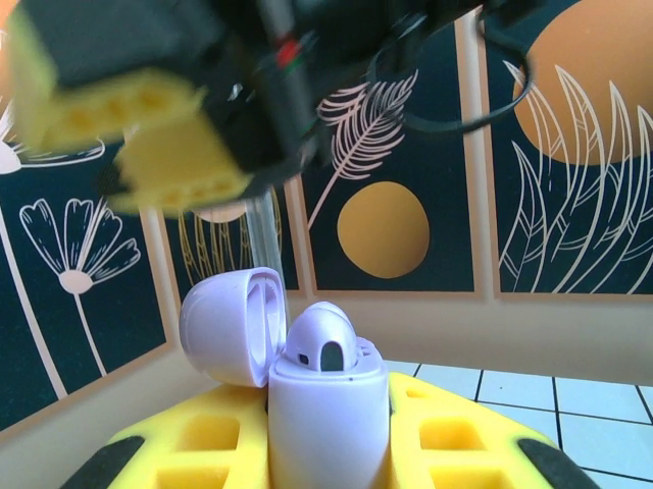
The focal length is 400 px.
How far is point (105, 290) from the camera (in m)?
0.55
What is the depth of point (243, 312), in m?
0.07
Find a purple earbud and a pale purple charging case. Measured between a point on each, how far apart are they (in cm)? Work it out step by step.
Purple earbud: pixel (321, 345), depth: about 6.4 cm
Pale purple charging case: pixel (327, 418), depth: about 5.9 cm
Offset across the image: about 0.9 cm
Depth offset = 6.4 - 5.9 = 0.5 cm
Distance = sqrt(offset across the image^2 + depth offset^2) = sqrt(0.9^2 + 0.5^2) = 1.0 cm
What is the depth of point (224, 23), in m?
0.12
